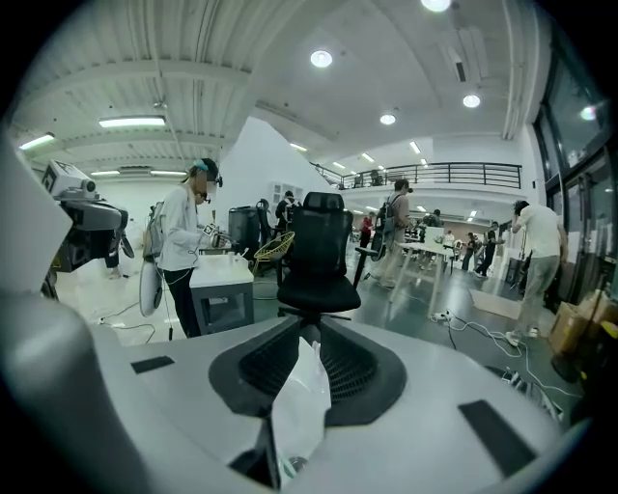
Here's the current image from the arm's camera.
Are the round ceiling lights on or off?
on
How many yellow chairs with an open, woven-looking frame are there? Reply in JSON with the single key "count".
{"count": 1}
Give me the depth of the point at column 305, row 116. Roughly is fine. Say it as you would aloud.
Four hundred sixty-eight centimetres.
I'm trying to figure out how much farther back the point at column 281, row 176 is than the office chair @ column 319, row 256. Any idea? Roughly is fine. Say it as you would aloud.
Two hundred thirty-three centimetres.
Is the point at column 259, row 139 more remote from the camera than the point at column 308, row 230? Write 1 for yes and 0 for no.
1
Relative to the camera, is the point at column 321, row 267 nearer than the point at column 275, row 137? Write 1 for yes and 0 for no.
1
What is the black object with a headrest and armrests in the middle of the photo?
an office chair
